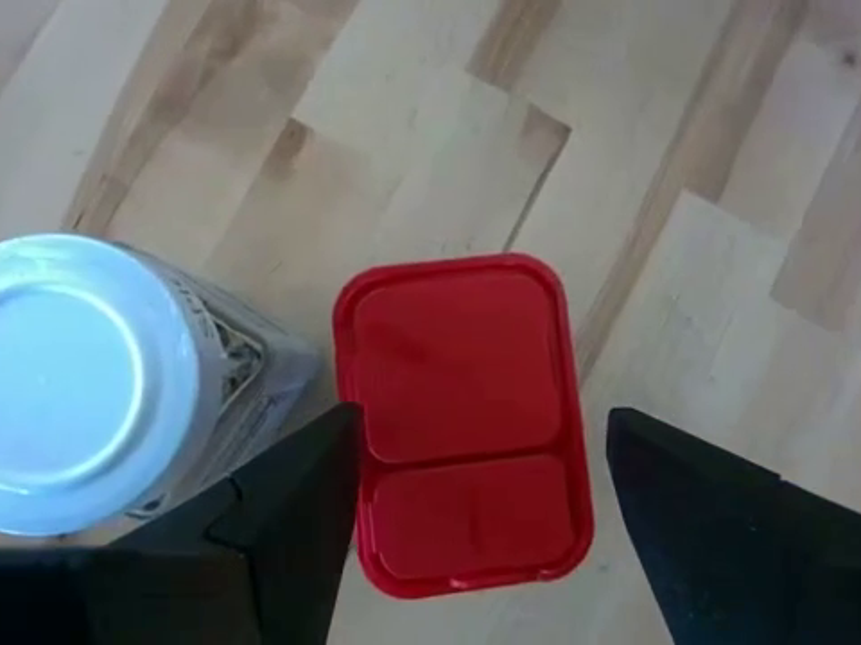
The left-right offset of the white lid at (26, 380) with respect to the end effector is 7 cm to the left.
